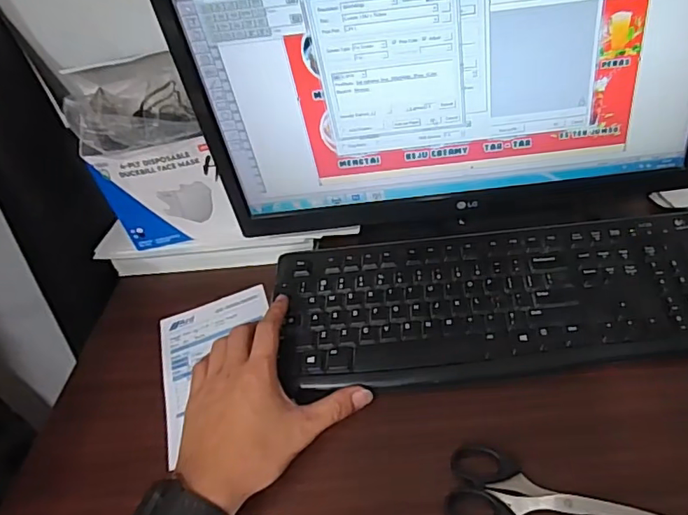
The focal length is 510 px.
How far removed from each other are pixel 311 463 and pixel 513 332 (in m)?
0.197

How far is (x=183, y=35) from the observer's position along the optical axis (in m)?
0.391

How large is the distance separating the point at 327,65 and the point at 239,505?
33.0cm

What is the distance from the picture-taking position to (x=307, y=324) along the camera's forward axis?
1.610 ft

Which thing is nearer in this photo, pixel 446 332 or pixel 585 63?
pixel 585 63

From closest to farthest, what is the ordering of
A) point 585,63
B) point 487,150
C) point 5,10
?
point 585,63 → point 487,150 → point 5,10

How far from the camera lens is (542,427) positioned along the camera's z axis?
16.22 inches

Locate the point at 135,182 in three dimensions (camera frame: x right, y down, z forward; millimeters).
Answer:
(-195, -75, 515)

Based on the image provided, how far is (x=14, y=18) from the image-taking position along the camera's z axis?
1.645 feet

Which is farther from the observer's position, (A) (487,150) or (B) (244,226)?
(B) (244,226)

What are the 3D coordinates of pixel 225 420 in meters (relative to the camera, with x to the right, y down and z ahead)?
(-0.085, 0.119, 0.413)

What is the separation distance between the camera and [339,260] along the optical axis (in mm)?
531

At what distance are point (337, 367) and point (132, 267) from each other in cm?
29.2

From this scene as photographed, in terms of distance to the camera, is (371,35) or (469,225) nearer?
(371,35)

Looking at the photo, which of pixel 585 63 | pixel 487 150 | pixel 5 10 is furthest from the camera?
pixel 5 10

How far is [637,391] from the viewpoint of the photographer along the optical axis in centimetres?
39.6

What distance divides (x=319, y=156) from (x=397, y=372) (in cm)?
20.1

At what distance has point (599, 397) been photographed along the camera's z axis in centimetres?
40.5

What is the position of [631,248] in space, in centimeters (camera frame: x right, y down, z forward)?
(28.0, -0.8, 46.6)

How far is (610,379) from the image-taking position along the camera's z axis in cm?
40.7

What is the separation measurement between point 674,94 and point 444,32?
20.8cm

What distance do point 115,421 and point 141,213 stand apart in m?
0.193

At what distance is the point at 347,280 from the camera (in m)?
0.514
